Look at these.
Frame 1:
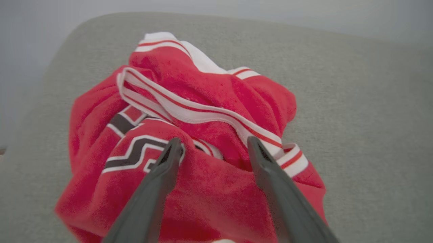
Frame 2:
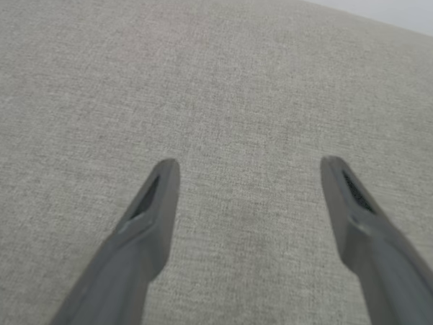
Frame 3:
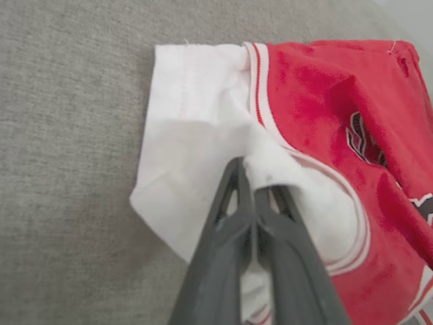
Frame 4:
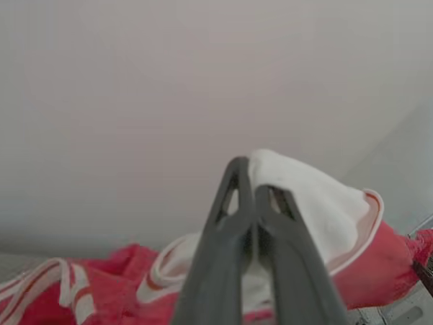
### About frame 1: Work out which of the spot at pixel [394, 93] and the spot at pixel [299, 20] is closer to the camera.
The spot at pixel [394, 93] is closer to the camera.

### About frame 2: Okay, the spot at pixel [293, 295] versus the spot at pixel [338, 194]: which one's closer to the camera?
It looks like the spot at pixel [338, 194] is nearer.

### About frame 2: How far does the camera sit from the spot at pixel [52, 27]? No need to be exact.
The spot at pixel [52, 27] sits about 265mm away.

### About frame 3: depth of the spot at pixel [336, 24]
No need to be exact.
272mm from the camera.

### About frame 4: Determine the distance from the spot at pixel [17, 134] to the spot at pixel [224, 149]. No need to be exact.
Just about 223mm.

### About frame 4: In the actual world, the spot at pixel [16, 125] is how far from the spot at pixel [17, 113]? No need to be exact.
Approximately 14mm.

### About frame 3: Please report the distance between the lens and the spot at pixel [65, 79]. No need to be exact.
130mm from the camera.

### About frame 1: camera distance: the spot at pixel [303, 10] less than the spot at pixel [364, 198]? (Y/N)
N

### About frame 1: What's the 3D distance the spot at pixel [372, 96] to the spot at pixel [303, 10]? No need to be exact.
Roughly 251mm.

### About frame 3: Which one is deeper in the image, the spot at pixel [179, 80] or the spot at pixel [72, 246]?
I think the spot at pixel [179, 80].

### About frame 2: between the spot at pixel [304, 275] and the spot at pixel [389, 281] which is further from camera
Looks like the spot at pixel [304, 275].

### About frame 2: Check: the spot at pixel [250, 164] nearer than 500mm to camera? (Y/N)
Y

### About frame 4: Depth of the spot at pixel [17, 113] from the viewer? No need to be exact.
Roughly 329mm.

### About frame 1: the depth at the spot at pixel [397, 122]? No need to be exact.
224mm or so.

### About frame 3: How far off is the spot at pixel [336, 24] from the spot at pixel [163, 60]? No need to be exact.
183mm

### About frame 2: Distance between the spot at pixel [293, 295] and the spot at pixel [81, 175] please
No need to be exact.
They're about 113mm apart.

